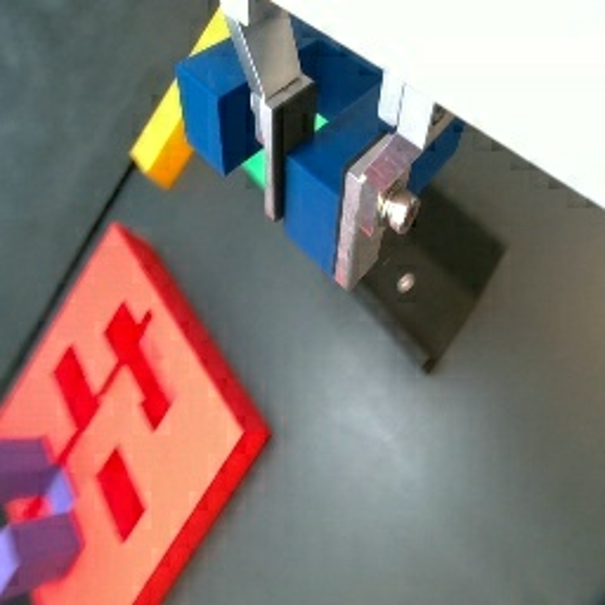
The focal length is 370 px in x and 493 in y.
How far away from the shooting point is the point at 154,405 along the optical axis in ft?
1.145

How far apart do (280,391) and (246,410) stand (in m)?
0.033

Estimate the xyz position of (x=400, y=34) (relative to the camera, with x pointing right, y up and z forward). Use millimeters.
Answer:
(21, 40, 72)

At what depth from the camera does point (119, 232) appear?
1.257 feet

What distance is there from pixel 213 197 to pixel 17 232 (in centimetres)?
25.7

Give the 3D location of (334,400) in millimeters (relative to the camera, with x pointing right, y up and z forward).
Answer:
(33, -61, 317)

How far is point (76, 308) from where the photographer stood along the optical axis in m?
0.386

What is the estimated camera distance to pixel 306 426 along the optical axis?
12.71 inches

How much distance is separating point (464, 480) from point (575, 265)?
14.2 cm

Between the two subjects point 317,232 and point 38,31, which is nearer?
point 317,232

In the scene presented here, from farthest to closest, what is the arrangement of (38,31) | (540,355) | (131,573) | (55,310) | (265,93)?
(55,310)
(38,31)
(131,573)
(540,355)
(265,93)

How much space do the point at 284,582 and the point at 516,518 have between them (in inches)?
7.12

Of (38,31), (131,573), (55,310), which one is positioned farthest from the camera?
(55,310)

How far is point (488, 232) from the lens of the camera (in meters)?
0.257

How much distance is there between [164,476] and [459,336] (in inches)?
10.00

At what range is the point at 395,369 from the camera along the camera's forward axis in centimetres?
30.2

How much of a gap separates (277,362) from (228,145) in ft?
0.620

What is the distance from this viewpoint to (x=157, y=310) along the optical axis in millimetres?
342

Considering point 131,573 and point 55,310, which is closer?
point 131,573

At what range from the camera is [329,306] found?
1.097 ft

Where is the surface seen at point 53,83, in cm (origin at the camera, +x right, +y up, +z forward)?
(-28.1, 19.3, 42.6)

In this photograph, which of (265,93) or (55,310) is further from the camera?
(55,310)

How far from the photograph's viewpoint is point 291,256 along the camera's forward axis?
359mm
